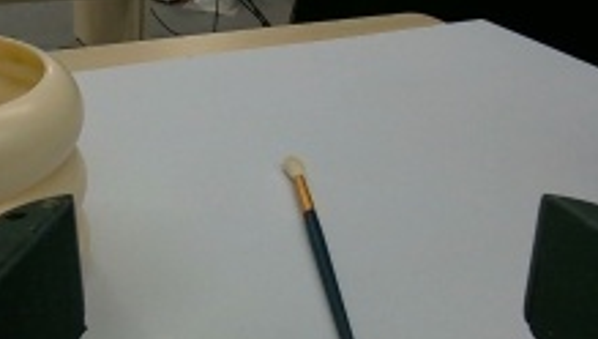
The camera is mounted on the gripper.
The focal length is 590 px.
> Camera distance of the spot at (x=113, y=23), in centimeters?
184.0 centimeters
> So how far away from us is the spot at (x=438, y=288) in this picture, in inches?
12.2 inches
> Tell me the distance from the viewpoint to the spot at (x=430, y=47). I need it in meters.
0.645 meters
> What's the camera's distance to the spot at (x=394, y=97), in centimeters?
51.3 centimeters
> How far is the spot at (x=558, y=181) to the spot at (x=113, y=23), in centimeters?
167.1 centimeters
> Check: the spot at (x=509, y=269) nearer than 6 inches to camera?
nope
